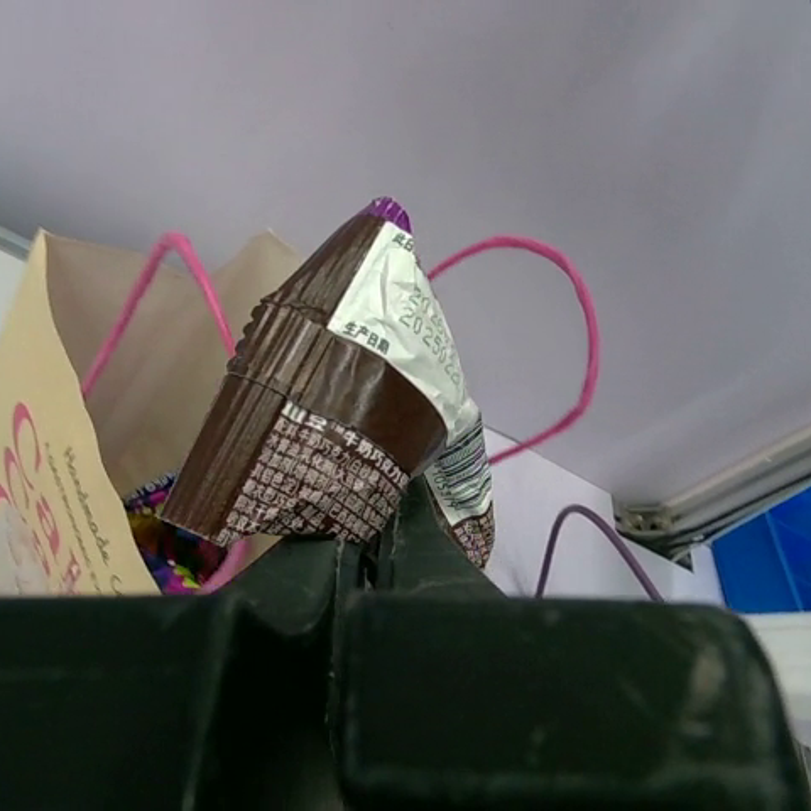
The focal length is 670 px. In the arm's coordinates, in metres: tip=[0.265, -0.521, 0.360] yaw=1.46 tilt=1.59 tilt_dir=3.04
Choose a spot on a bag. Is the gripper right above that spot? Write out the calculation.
Bag: at (24, 490)
Where the gripper would land: (384, 486)
Error right in the image ≈ -0.073 m
Error up in the image ≈ 0.051 m
Image right, in the arm's axes = (cos(yaw), sin(yaw)) = (cos(1.46), sin(1.46)) = (0.111, 0.994)
Image up, in the arm's axes = (-sin(yaw), cos(yaw)) = (-0.994, 0.111)
Move = error right × image right + error up × image up = -0.073 × (0.111, 0.994) + 0.051 × (-0.994, 0.111) = (-0.059, -0.067) m
Goal = tip + move = (0.265, -0.521) + (-0.059, -0.067) = (0.206, -0.588) m
Distance to move = √((-0.059)² + (-0.067)²) = 0.089 m
Lined up (within 0.02 m)? 0.089 ≥ 0.02, so no
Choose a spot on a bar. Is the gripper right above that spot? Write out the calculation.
Bar: at (333, 406)
Where the gripper would land: (384, 486)
Error right in the image ≈ -0.030 m
Error up in the image ≈ -0.018 m (measured in the arm's xy plane; from this camera angle, the point appears above the landing spot)
Image right, in the arm's axes = (cos(yaw), sin(yaw)) = (cos(1.46), sin(1.46)) = (0.111, 0.994)
Image up, in the arm's axes = (-sin(yaw), cos(yaw)) = (-0.994, 0.111)
Move = error right × image right + error up × image up = -0.030 × (0.111, 0.994) + (-0.018) × (-0.994, 0.111) = (0.015, -0.032) m
Goal = tip + move = (0.265, -0.521) + (0.015, -0.032) = (0.280, -0.553) m
Distance to move = √(0.015² + (-0.032)²) = 0.035 m
Lined up (within 0.02 m)? 0.035 ≥ 0.02, so no
